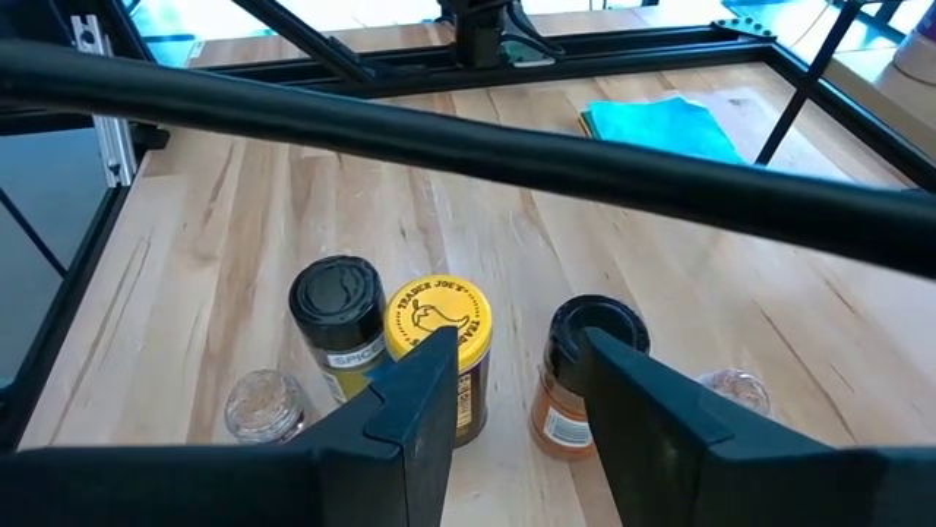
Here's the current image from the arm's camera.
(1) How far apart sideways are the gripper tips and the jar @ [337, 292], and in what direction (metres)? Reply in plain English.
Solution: Around 0.08 m left.
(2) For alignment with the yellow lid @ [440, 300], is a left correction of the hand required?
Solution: Yes
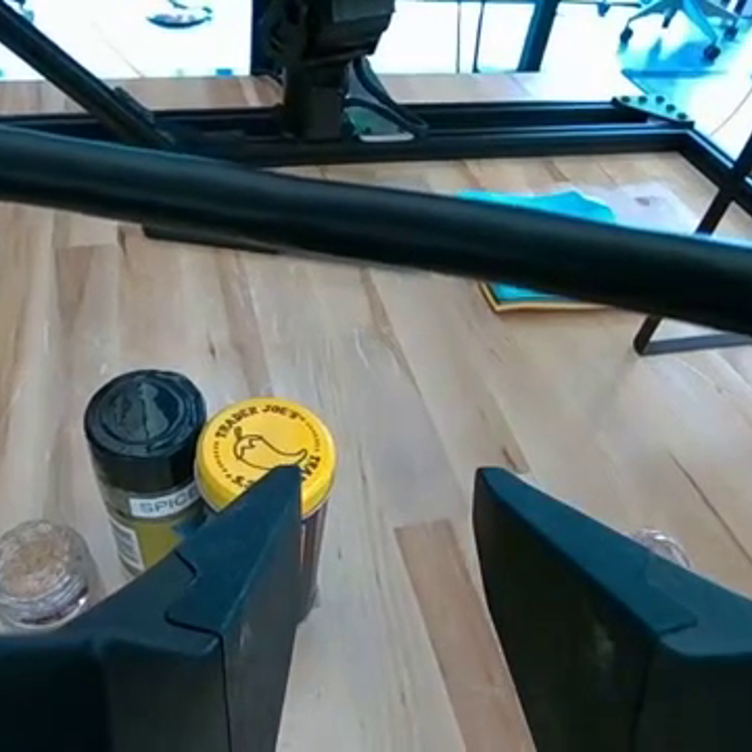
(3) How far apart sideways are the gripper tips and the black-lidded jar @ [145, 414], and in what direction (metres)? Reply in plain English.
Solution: Around 0.08 m left.
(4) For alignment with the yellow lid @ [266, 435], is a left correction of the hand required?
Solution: Yes
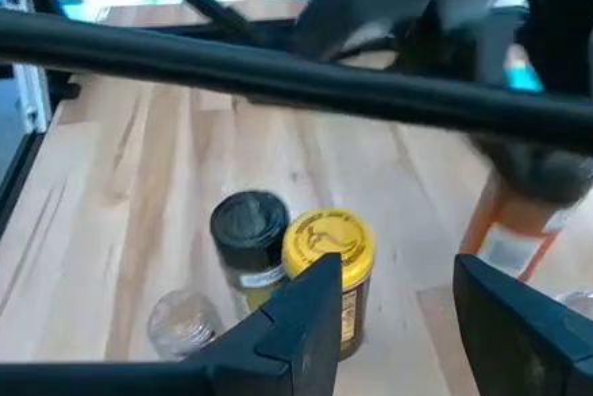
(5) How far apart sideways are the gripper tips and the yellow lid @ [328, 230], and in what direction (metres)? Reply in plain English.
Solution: Around 0.03 m left.
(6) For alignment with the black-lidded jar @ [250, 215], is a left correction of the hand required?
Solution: Yes
